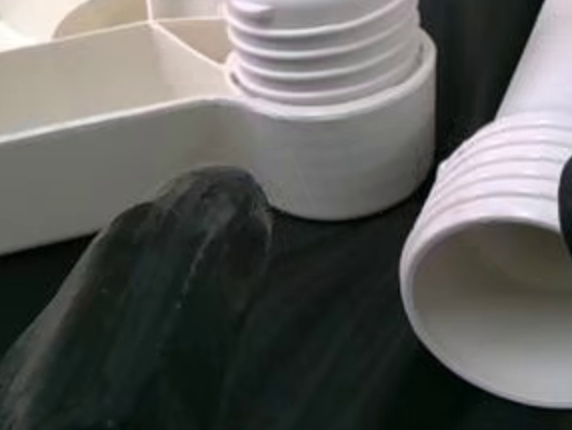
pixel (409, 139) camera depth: 20.0 centimetres
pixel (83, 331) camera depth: 6.7 centimetres
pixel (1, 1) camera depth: 30.5 centimetres
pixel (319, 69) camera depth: 18.5 centimetres
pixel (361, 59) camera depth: 18.5 centimetres
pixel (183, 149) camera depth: 20.3 centimetres
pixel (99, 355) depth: 6.4 centimetres
